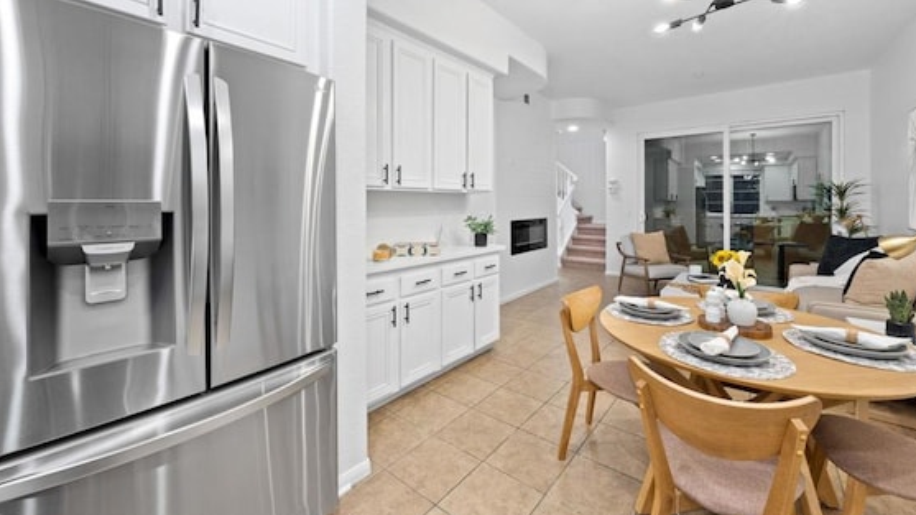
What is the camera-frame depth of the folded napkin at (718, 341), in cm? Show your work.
Edges: (700, 350), (738, 329)
Actual size across the view ≈ 16.1 cm
Apparent size = √((738 − 700)² + (350 − 329)²) = 43 px
Focal length ≈ 390 px
Distance from the camera = focal length × actual size ÷ apparent size = 390 × 16.1 ÷ 43 = 146.0 cm
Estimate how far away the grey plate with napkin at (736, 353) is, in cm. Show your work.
Edges: (677, 342), (771, 357)
Actual size across the view ≈ 35.4 cm
Apparent size = √((771 − 677)² + (357 − 342)²) = 95 px
Distance from the camera = focal length × actual size ÷ apparent size = 390 × 35.4 ÷ 95 = 145.3 cm
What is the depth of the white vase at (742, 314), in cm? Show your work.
Edges: (726, 312), (758, 312)
Actual size across the view ≈ 13.7 cm
Apparent size = 758 − 726 = 32 px
Distance from the camera = focal length × actual size ÷ apparent size = 390 × 13.7 ÷ 32 = 167.0 cm
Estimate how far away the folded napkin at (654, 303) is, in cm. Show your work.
Edges: (614, 300), (681, 306)
Actual size across the view ≈ 34.8 cm
Apparent size = √((681 − 614)² + (306 − 300)²) = 67 px
Distance from the camera = focal length × actual size ÷ apparent size = 390 × 34.8 ÷ 67 = 202.6 cm
